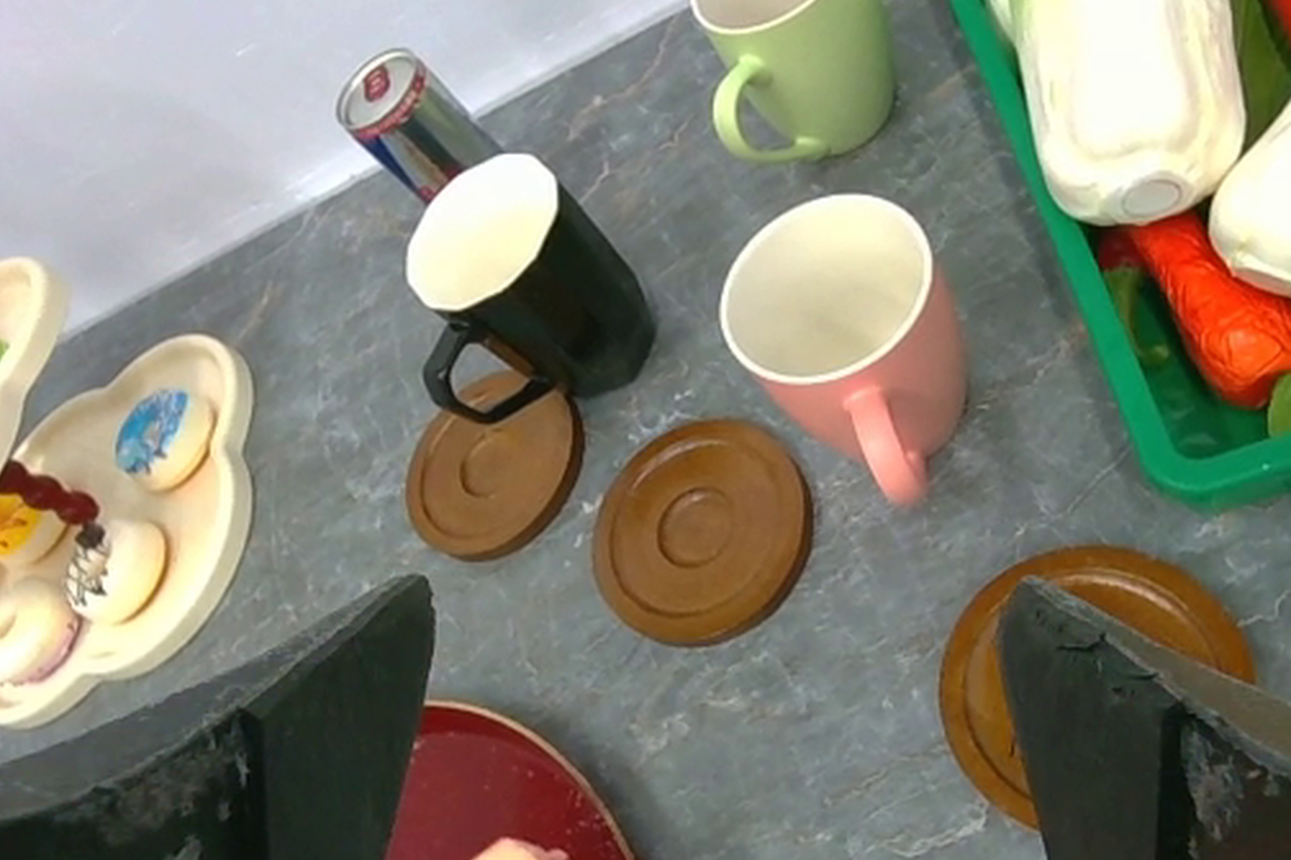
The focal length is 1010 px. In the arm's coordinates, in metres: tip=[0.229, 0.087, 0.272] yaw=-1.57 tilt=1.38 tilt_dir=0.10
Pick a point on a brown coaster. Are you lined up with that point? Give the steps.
Brown coaster: at (709, 514)
Where the gripper would land if lowered vertically: (1037, 834)
Gap right in the image: about -0.127 m
Gap up in the image: about 0.150 m
Image right, in the arm's axes = (cos(yaw), sin(yaw)) = (cos(-1.57), sin(-1.57)) = (0.001, -1.000)
Image up, in the arm's axes = (-sin(yaw), cos(yaw)) = (1.000, 0.001)
Move = gap right * image right + gap up * image up = -0.127 * (0.001, -1.000) + 0.150 * (1.000, 0.001) = (0.150, 0.127) m
Target = tip + move = (0.229, 0.087) + (0.150, 0.127) = (0.379, 0.214) m
Length of the move = sqrt(0.150^2 + 0.127^2) = 0.197 m
Lined up (within 0.02 m)? 0.197 >= 0.02, so no
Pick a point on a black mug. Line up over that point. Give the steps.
Black mug: at (527, 283)
Where the gripper would land if lowered vertically: (1037, 834)
Gap right in the image: about -0.165 m
Gap up in the image: about 0.227 m
Image right, in the arm's axes = (cos(yaw), sin(yaw)) = (cos(-1.57), sin(-1.57)) = (0.001, -1.000)
Image up, in the arm's axes = (-sin(yaw), cos(yaw)) = (1.000, 0.001)
Move = gap right * image right + gap up * image up = -0.165 * (0.001, -1.000) + 0.227 * (1.000, 0.001) = (0.227, 0.165) m
Target = tip + move = (0.229, 0.087) + (0.227, 0.165) = (0.456, 0.252) m
Length of the move = sqrt(0.227^2 + 0.165^2) = 0.281 m
Lined up already (within 0.02 m)? 0.281 >= 0.02, so no
